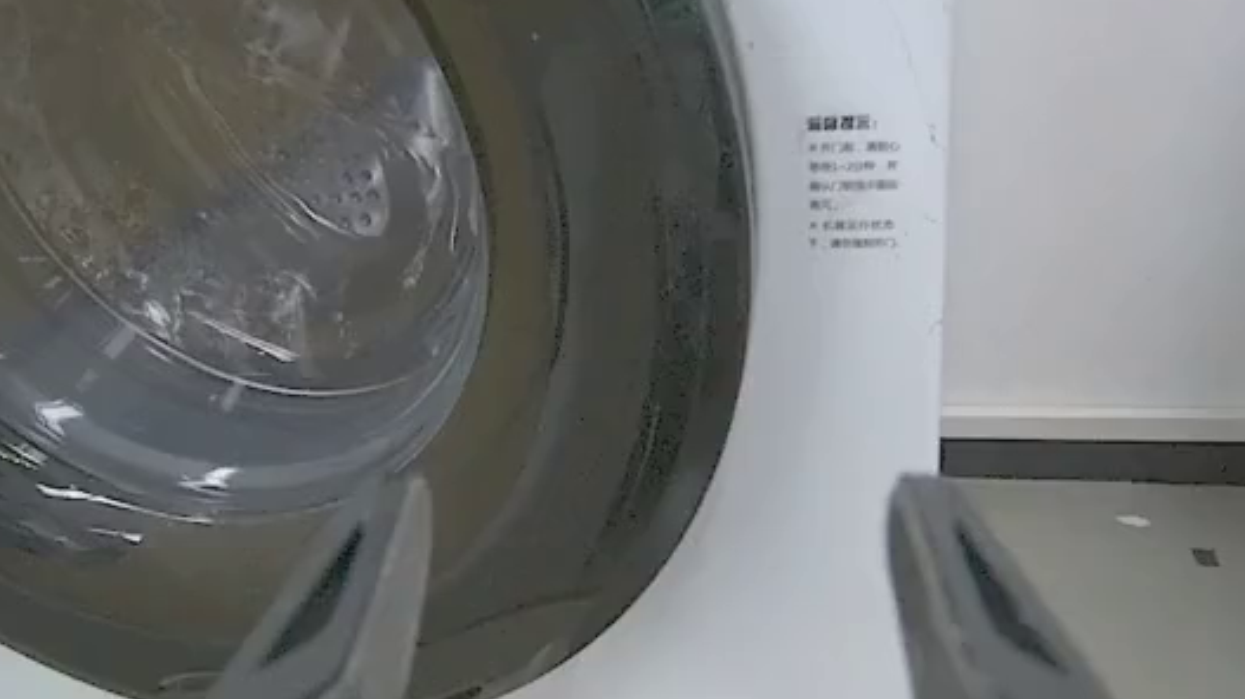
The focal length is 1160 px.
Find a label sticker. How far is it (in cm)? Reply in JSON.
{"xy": [856, 149], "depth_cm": 36.9}
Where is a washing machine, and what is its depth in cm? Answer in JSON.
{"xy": [204, 20], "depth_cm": 43.4}
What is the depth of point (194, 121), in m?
0.465
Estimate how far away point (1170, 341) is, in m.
0.906
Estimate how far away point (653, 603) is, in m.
0.494
